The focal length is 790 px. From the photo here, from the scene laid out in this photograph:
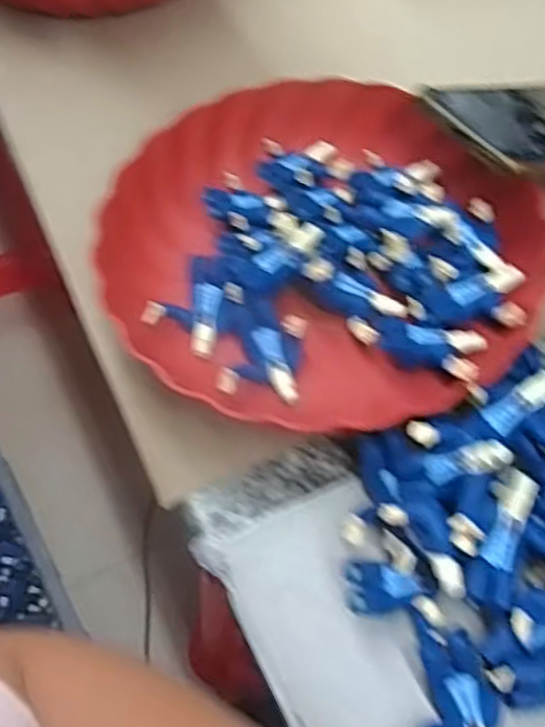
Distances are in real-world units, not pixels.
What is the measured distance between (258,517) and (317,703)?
0.283 ft

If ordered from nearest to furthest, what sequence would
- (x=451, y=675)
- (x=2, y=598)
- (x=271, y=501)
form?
(x=451, y=675)
(x=271, y=501)
(x=2, y=598)

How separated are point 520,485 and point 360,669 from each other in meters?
0.108

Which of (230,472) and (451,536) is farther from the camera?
(230,472)

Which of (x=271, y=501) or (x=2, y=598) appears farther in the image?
(x=2, y=598)

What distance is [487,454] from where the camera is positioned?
0.340 m

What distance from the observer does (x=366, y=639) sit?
1.194 ft

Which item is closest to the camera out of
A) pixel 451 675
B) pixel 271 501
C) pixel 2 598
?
pixel 451 675

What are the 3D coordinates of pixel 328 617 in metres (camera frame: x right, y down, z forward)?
(0.026, 0.116, 0.369)

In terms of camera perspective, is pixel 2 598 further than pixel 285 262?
Yes

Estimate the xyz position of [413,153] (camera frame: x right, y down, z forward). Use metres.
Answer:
(0.090, -0.134, 0.495)

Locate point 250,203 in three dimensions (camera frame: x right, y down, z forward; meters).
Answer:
(-0.013, -0.098, 0.475)

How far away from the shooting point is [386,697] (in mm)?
352

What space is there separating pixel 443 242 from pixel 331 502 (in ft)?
0.550

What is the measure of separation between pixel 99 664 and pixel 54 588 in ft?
2.551

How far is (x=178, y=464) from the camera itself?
1.355ft

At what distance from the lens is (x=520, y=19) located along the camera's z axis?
0.661 meters

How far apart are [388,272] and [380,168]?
8.3cm

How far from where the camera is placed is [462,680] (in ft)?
1.101

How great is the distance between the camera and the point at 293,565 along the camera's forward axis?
14.90 inches

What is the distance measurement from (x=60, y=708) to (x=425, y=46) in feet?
1.955

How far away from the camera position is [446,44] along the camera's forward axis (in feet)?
2.194

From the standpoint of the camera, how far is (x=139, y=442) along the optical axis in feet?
1.379
